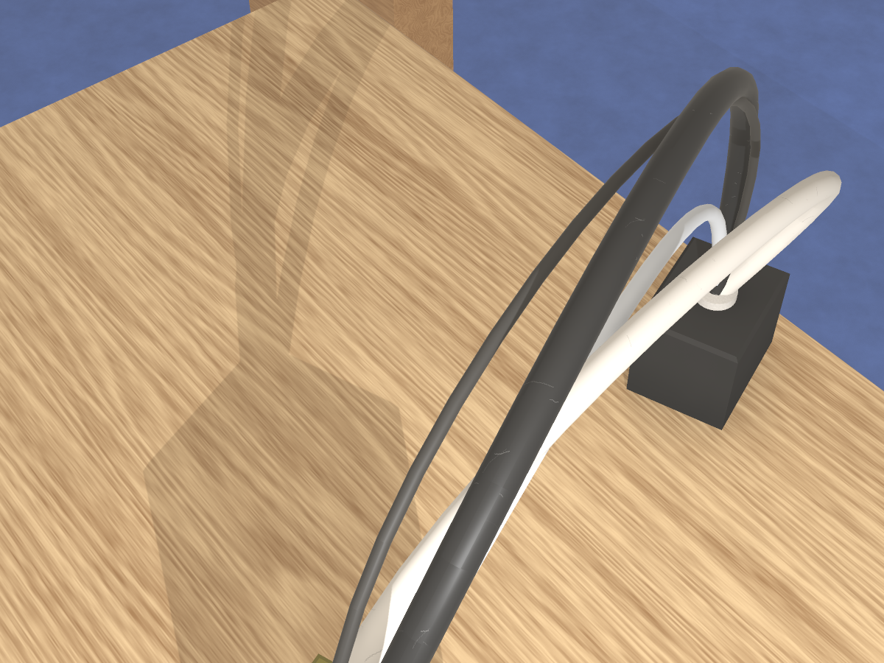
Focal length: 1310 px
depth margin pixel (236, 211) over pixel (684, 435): 11.8 centimetres
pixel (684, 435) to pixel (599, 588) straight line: 10.5 centimetres
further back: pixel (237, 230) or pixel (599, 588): Pixel (237, 230)
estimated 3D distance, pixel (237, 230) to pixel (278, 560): 23.7 centimetres
